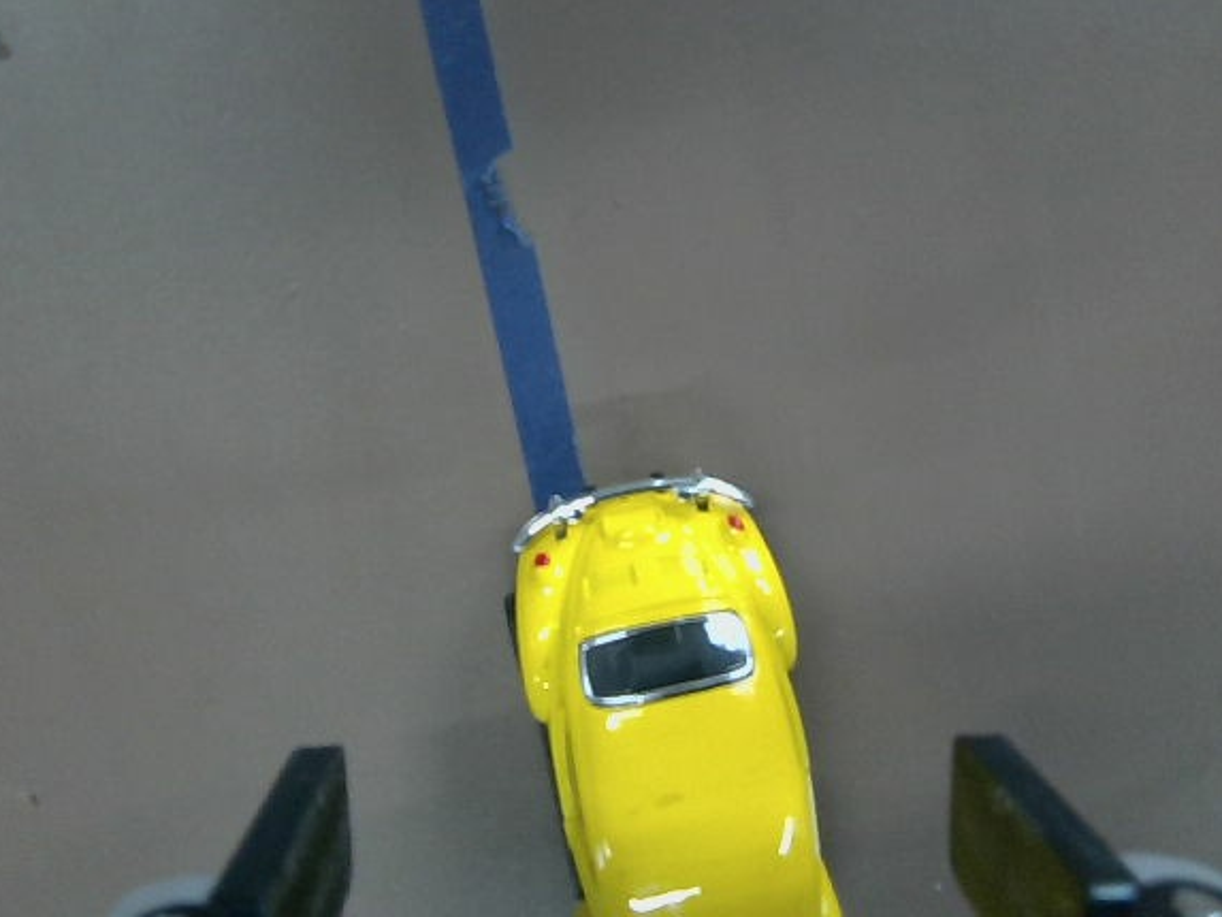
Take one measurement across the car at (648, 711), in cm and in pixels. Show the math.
Real size ≈ 4.1 cm
Edges: (544, 728), (793, 688)
Size in pixels = √((793 − 544)² + (728 − 688)²) = 252 px
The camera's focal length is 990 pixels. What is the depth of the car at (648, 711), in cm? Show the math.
Depth = focal length × real size ÷ size in pixels = 990 × 4.1 ÷ 252 = 16.1 cm
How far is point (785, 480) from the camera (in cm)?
18.3
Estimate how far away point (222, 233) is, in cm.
17.4
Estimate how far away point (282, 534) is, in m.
0.182
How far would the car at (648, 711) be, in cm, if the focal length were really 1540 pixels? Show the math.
Depth = focal length × real size ÷ size in pixels = 1540 × 4.1 ÷ 252 = 25.1 cm
